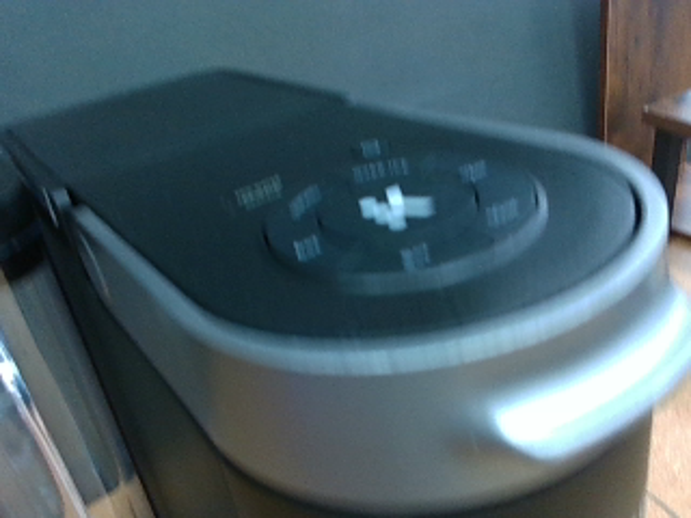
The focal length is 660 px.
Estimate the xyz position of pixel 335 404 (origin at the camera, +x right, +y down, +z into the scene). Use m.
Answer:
(-0.004, 0.026, 0.117)

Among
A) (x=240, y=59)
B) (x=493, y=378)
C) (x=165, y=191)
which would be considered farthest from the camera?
(x=240, y=59)

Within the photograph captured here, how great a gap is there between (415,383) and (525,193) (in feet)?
0.216

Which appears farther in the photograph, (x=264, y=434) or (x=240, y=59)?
(x=240, y=59)

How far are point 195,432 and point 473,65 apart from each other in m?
0.593

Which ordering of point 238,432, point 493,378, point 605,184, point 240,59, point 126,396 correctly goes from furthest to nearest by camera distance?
point 240,59 → point 126,396 → point 605,184 → point 238,432 → point 493,378

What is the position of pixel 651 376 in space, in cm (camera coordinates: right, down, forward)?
(5.2, 2.1, 11.7)

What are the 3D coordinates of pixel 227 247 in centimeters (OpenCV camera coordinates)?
(-3.1, -0.3, 15.8)

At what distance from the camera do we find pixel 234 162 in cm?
21.1

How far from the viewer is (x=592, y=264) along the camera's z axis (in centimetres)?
12.7

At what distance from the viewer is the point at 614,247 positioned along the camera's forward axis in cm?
13.1

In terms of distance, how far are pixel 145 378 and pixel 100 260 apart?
0.037m

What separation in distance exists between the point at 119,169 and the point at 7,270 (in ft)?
0.163

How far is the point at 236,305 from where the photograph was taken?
134 mm

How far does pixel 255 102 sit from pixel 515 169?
0.463ft

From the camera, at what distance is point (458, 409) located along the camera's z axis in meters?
0.113

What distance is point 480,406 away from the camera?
0.113 m

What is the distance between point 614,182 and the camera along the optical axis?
0.158 metres

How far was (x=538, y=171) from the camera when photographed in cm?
16.9

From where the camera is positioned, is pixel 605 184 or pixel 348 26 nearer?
pixel 605 184

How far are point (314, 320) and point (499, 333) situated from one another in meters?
0.035

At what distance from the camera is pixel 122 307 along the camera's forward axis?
0.596ft

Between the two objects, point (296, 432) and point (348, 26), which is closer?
point (296, 432)
